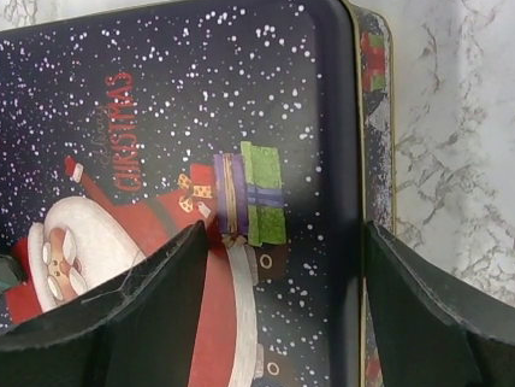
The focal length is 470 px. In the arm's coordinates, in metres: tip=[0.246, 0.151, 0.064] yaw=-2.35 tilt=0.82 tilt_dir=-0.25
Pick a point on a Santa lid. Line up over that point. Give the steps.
Santa lid: at (159, 110)
Spot straight below the gripper: (282, 236)
Error right in the picture ≈ -0.039 m
Error up in the picture ≈ 0.039 m
Picture right, in the arm's axes = (cos(yaw), sin(yaw)) = (cos(-2.35), sin(-2.35)) = (-0.703, -0.711)
Picture up, in the arm's axes = (-sin(yaw), cos(yaw)) = (0.711, -0.703)
Move = error right · picture right + error up · picture up = -0.039 · (-0.703, -0.711) + 0.039 · (0.711, -0.703) = (0.055, 0.000) m
New position = tip + move = (0.246, 0.151) + (0.055, 0.000) = (0.301, 0.151) m
Length of the move = √(0.055² + 0.000²) = 0.055 m
Already lined up (within 0.02 m)? 0.055 ≥ 0.02, so no
